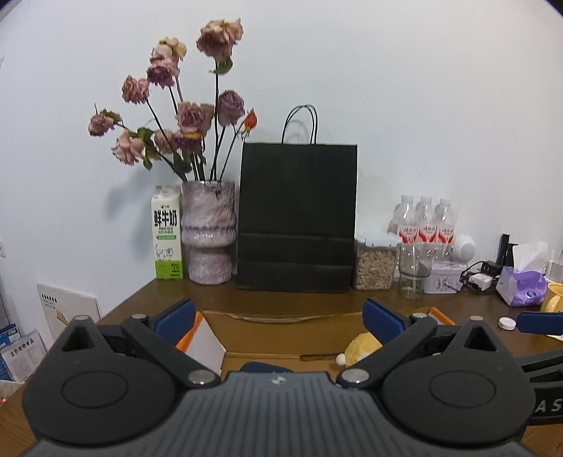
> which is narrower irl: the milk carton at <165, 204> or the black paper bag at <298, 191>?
milk carton
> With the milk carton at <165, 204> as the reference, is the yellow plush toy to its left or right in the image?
right
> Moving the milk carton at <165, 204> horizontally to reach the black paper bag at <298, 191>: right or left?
right
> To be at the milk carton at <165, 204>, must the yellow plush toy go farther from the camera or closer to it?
farther
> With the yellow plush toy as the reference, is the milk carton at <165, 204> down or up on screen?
up
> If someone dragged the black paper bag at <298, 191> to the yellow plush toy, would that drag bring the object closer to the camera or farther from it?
closer
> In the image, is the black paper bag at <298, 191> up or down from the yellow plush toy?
up
